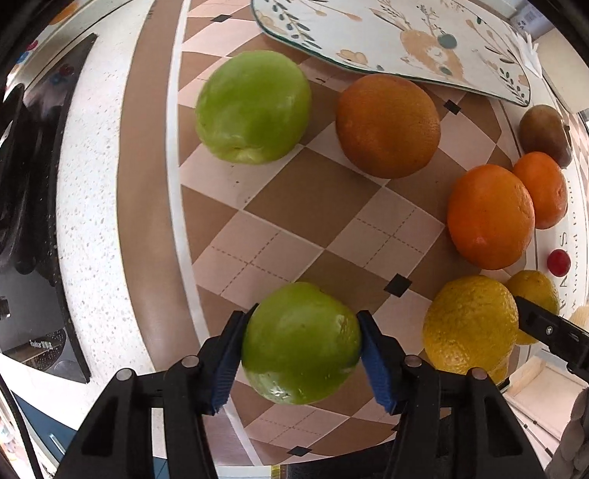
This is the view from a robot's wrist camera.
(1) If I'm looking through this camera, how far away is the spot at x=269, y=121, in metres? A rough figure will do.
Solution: 0.09 metres
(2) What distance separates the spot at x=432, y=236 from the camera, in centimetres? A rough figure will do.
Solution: 13 centimetres
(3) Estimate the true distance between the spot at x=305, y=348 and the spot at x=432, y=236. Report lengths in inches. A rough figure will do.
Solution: 4 inches
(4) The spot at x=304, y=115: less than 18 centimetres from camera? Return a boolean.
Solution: true
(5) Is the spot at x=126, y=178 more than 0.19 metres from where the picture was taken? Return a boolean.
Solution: false
